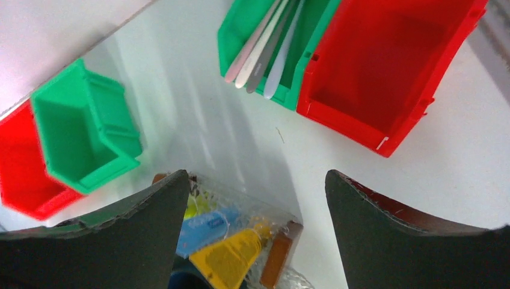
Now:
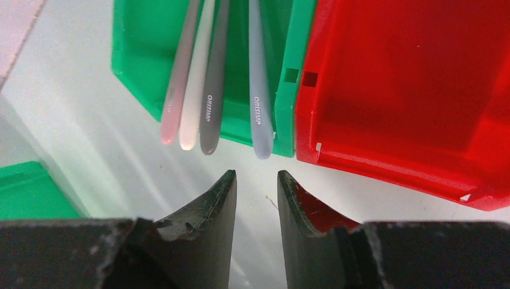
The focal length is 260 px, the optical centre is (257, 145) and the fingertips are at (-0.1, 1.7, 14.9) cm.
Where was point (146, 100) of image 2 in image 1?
[224, 56]
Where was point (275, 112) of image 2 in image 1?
[294, 73]
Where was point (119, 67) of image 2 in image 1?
[222, 33]
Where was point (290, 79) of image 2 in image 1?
[306, 56]
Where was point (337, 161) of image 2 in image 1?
[318, 114]
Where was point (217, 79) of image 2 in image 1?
[267, 55]
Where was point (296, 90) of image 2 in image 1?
[307, 61]
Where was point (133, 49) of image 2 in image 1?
[232, 26]
